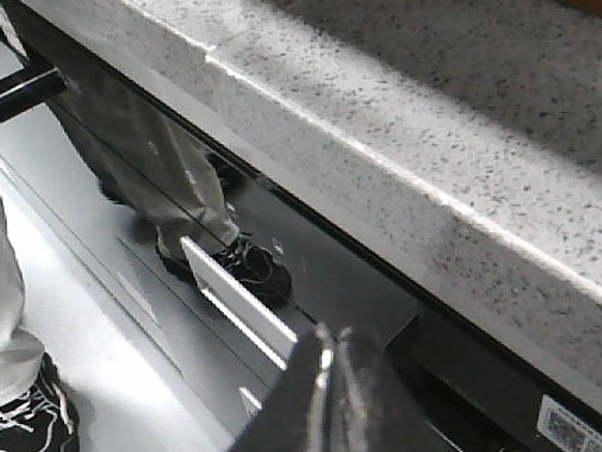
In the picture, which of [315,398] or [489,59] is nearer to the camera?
[315,398]

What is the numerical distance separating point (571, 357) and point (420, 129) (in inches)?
3.61

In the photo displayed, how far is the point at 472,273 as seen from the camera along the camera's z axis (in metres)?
0.23

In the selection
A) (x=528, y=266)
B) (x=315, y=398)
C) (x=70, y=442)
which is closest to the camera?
(x=315, y=398)

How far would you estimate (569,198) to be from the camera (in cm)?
20.9

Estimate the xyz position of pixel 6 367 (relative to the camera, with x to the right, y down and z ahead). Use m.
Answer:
(-0.462, 0.221, 1.124)

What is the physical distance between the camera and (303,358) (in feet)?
0.34

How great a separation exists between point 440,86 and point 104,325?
1189mm

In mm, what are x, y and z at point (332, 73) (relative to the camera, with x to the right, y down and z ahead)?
(13, -62, 276)

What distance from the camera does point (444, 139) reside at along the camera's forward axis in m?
0.24

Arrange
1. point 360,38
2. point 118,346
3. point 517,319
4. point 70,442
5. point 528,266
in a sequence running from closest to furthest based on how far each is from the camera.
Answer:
point 528,266 < point 517,319 < point 360,38 < point 70,442 < point 118,346

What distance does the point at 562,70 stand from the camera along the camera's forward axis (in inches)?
9.94

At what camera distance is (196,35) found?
0.31m

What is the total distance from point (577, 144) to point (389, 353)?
6.35 inches

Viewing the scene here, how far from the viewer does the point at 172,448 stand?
1.15 metres

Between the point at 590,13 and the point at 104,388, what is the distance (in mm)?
1147

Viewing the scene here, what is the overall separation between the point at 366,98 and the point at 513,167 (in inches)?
2.61

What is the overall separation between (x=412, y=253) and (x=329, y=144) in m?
0.05

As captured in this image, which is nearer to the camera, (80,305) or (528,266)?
(528,266)

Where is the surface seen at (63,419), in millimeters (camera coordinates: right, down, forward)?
(-385, 313, 1165)

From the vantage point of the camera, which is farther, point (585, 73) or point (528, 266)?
point (585, 73)

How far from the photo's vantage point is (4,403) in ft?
3.79

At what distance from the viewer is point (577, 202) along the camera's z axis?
0.21 meters
